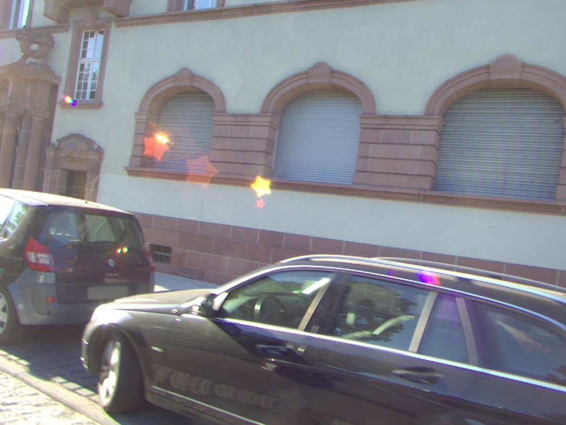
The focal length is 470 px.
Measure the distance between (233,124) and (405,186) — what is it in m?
4.69

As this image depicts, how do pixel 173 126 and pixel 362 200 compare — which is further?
pixel 173 126

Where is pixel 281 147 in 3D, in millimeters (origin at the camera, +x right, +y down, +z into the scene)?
(-10, -1514, 11715)

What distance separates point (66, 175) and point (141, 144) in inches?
136

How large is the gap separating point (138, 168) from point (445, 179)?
8.20 meters

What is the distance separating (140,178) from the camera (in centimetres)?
1341

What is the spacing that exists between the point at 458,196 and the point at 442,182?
2.47 feet

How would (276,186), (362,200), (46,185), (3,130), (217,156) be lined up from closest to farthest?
1. (362,200)
2. (276,186)
3. (217,156)
4. (46,185)
5. (3,130)

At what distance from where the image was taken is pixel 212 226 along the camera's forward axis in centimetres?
1199

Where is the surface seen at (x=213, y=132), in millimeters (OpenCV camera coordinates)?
(-1705, -1927, 12248)

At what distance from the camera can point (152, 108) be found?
13.7 metres

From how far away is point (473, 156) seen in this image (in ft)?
30.9

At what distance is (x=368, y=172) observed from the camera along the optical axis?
1006cm

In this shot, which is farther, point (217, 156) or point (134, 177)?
point (134, 177)

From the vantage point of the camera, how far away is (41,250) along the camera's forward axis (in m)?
5.28

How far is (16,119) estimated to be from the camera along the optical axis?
15705mm

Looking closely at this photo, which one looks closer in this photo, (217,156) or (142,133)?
(217,156)

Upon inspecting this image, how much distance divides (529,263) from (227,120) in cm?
764

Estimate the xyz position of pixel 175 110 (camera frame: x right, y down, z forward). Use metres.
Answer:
(-2.93, -2.70, 13.57)

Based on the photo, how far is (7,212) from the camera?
6232mm

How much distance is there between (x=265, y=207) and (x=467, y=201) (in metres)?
4.64

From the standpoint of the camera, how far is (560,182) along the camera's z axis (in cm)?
820

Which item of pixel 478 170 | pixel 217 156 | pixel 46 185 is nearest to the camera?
pixel 478 170
